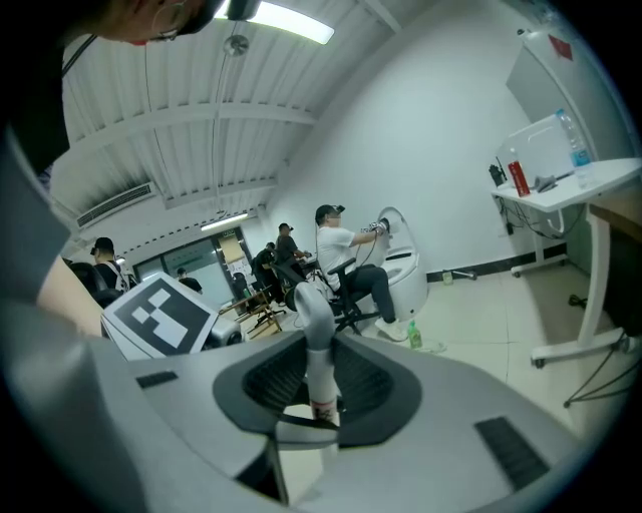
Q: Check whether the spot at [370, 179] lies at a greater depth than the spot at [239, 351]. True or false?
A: true
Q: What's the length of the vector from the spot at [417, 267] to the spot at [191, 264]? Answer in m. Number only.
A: 5.02
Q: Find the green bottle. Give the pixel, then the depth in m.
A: [413, 336], 0.83 m
